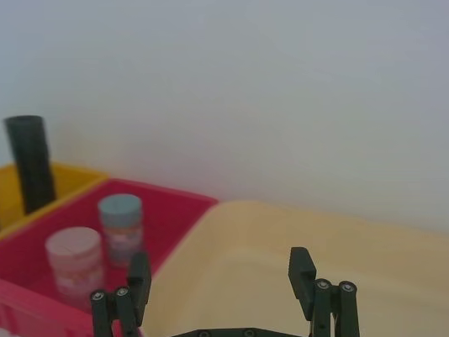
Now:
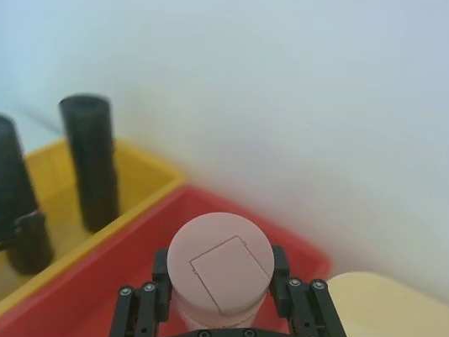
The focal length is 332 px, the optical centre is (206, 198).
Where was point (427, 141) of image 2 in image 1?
[247, 104]
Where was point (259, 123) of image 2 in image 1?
[153, 122]
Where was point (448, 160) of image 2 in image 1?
[261, 112]
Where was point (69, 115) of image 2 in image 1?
[11, 125]
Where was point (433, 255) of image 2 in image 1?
[276, 179]
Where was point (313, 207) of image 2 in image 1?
[201, 173]
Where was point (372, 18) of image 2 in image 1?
[199, 41]
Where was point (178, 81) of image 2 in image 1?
[93, 106]
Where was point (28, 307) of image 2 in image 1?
out of view
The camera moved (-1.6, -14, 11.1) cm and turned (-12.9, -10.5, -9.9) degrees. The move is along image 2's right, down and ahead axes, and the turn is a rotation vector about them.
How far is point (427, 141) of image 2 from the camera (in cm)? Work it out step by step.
Same point in image 1: (247, 104)
Lens distortion: small
Corrected for the turn = (247, 104) rotated by (12.9, 10.5, 9.9) degrees = (343, 25)
Parallax in y = 25 − 141 = -116 px
Pixels from centre = 25 − 198 = -173 px
Depth = (focal length × move down − pixels from centre × move ahead) ÷ parallax = (332 × (-14) − (-173) × 11.1) ÷ (-116) = (-4648 − (-1920.3)) ÷ (-116) = -2727.7 ÷ (-116) = 23.5 cm
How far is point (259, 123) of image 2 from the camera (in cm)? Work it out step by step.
Same point in image 1: (153, 122)
Lens distortion: small
Corrected for the turn = (153, 122) rotated by (12.9, 10.5, 9.9) degrees = (234, 35)
Parallax in y = 35 − 123 = -88 px
Pixels from centre = 35 − 198 = -163 px
Depth = (focal length × move down − pixels from centre × move ahead) ÷ parallax = (332 × (-14) − (-163) × 11.1) ÷ (-88) = (-4648 − (-1809.3)) ÷ (-88) = -2838.7 ÷ (-88) = 32.3 cm
